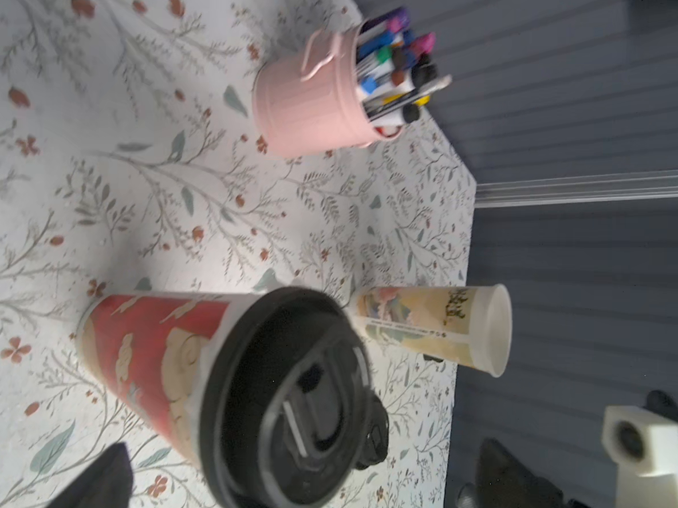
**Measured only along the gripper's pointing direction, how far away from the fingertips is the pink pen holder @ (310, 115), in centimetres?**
About 28.0 cm

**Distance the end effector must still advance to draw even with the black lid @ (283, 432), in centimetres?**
About 3.0 cm

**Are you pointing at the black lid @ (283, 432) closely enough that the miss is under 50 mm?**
Yes

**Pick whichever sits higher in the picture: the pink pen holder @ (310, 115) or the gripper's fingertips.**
The pink pen holder @ (310, 115)

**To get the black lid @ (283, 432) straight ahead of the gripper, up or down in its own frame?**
Down

